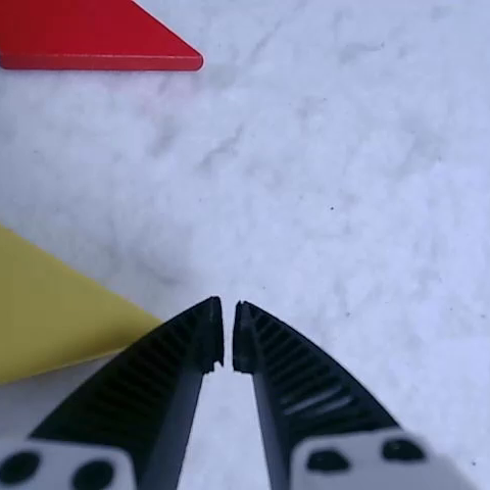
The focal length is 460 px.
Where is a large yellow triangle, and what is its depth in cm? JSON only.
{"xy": [8, 307], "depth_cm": 13.2}
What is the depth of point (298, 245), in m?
0.169
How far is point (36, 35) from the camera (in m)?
0.153
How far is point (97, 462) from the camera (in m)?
0.074
